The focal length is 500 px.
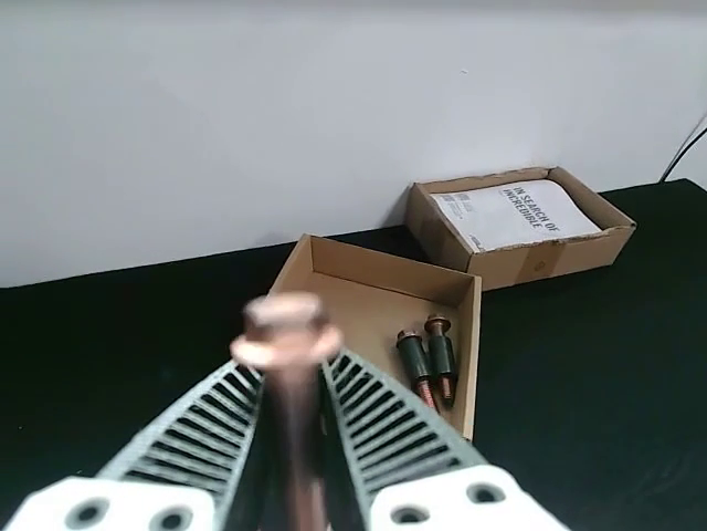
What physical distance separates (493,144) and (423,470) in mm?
475

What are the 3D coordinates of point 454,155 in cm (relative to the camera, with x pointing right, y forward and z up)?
(11.0, 50.0, 10.3)

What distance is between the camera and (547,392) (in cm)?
38.6

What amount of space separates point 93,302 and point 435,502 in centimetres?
39.0

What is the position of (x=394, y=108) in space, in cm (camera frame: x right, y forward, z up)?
(4.4, 43.4, 13.0)

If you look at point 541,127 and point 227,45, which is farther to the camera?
point 541,127

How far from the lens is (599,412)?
377 mm

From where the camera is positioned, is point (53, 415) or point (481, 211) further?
point (481, 211)

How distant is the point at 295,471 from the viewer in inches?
4.16

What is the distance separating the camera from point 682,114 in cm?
59.9

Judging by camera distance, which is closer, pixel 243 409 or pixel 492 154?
pixel 243 409

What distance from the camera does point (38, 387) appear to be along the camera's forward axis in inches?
13.33

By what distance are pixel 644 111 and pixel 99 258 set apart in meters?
0.59

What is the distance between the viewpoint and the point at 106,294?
40.7 centimetres

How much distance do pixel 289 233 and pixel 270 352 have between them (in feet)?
1.24

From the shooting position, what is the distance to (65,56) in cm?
31.3

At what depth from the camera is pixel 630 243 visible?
55.9 centimetres
